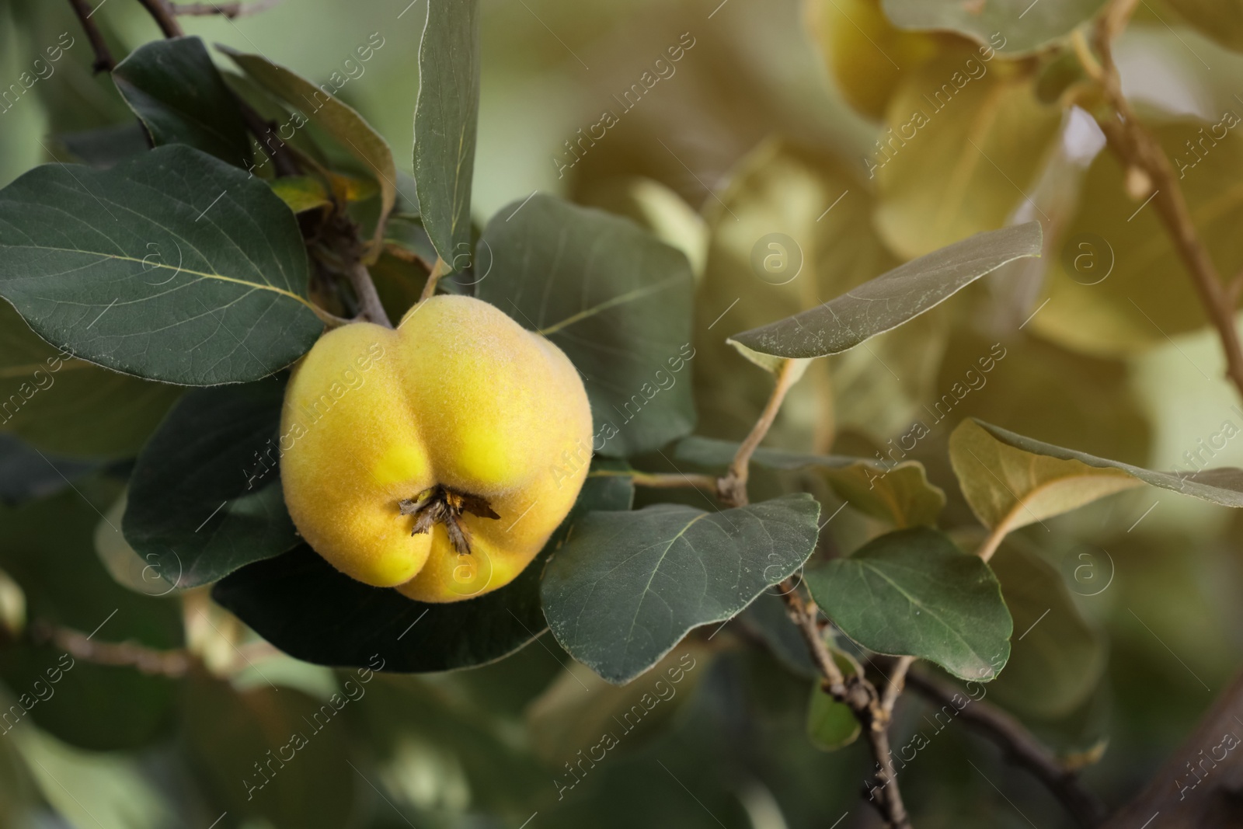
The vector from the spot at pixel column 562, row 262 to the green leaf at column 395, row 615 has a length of 109 mm.
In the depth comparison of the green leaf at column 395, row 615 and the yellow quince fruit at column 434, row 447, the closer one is the yellow quince fruit.
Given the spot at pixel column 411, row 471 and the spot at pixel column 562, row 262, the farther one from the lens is the spot at pixel column 562, row 262.
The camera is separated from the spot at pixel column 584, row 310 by 343 mm.
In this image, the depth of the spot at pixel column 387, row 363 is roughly 263 mm.
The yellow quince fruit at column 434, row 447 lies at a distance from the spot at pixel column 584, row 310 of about 95 mm.
